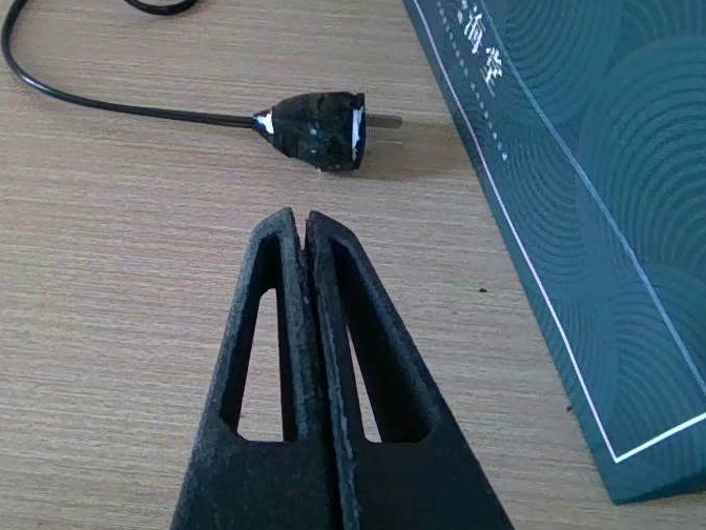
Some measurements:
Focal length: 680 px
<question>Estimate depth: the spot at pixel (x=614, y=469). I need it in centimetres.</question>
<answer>About 21.3 centimetres.</answer>
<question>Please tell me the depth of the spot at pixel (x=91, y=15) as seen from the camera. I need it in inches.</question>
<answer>I'd say 11.8 inches.</answer>
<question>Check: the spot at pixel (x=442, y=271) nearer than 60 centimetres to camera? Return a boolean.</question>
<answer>true</answer>
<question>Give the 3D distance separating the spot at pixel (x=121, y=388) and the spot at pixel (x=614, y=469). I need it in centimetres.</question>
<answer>Around 15.3 centimetres.</answer>
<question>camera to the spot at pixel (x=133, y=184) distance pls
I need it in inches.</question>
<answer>The depth is 10.0 inches.</answer>
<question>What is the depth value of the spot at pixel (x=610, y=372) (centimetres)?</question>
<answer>It's about 20.8 centimetres away.</answer>
